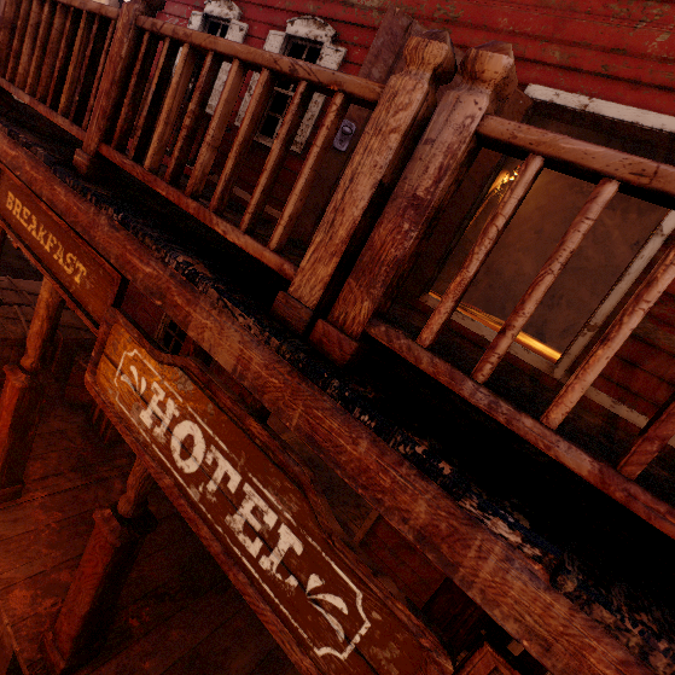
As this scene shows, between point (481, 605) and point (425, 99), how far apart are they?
60.1 inches

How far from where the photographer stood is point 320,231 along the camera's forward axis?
4.78ft

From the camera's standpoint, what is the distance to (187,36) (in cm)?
188

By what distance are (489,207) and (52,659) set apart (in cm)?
941

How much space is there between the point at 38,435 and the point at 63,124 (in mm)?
4424

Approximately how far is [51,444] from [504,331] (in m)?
6.07

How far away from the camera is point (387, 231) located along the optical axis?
1324mm

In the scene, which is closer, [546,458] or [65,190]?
[546,458]

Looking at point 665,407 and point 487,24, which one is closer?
point 665,407

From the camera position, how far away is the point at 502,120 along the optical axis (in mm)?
1167

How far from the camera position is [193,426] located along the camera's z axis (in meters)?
1.64

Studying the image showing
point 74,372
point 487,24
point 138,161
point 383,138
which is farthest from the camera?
point 74,372

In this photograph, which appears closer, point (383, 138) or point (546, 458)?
point (383, 138)

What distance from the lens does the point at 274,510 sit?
1412 millimetres

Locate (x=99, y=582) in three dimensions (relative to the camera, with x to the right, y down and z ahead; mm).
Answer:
(-1832, 1882, 2888)

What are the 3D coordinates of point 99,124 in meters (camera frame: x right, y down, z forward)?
(-1.41, -1.26, 2.24)

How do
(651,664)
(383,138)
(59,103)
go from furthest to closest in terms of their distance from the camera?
(59,103)
(383,138)
(651,664)

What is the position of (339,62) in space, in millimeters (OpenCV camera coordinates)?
(21, -3555, 5009)

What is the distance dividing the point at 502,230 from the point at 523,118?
3507 mm

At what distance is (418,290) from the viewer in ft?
14.4

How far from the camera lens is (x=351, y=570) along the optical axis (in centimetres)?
125

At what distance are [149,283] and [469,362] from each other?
215cm

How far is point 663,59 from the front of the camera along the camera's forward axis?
3.47 meters
